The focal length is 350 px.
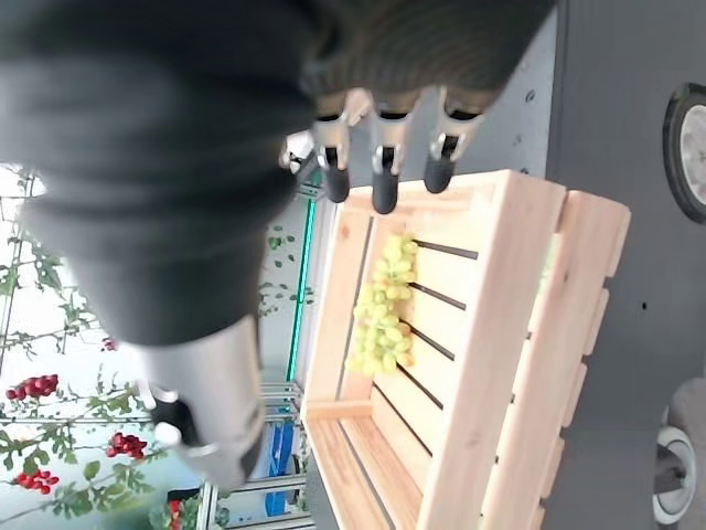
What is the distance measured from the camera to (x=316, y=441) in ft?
1.56

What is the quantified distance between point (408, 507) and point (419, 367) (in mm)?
154

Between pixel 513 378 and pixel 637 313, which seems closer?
pixel 513 378

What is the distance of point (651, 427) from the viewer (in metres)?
0.39

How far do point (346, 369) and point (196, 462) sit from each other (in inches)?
17.95

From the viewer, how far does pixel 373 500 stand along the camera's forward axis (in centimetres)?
38.9

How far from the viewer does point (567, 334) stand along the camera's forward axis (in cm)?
24.0

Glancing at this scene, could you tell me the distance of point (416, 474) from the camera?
42.3 centimetres

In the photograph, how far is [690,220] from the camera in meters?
0.41

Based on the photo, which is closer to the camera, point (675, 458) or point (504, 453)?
point (504, 453)

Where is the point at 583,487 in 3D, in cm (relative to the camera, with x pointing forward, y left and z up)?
(34.8, -24.7, -20.6)

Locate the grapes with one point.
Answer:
[381,310]

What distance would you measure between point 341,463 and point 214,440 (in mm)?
406

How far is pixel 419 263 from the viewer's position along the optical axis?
466mm

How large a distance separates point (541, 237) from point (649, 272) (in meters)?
0.27

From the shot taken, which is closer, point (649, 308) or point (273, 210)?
point (273, 210)

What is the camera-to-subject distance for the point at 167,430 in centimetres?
8.0

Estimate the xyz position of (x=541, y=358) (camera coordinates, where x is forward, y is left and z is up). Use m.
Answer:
(0.236, -0.138, -0.052)
